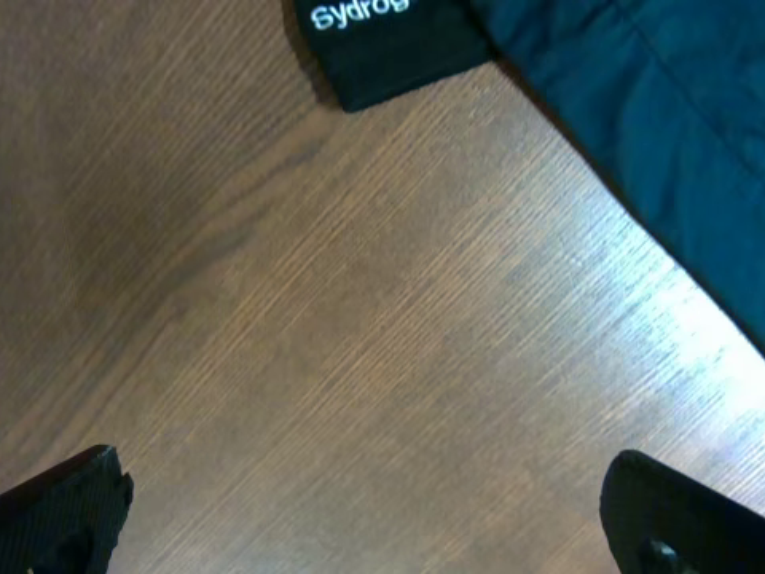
Determine the left-right offset of the dark navy garment at pixel [710, 94] from the fingertips. (in centimetres) Use a full sentence.
Answer: The left/right displacement of the dark navy garment at pixel [710, 94] relative to the tool tip is 14.3 centimeters to the right.
From this vantage point, how far off is the dark navy garment at pixel [710, 94], in centimetres? Use a full sentence.
Answer: The dark navy garment at pixel [710, 94] appears at a camera distance of 21.3 centimeters.
Which direction, up or down in its own view, must the hand go to point right at the dark navy garment at pixel [710, 94]? Use a full sentence.
Answer: As shown by the wrist cam, the gripper reaches the dark navy garment at pixel [710, 94] in aim by moving up.
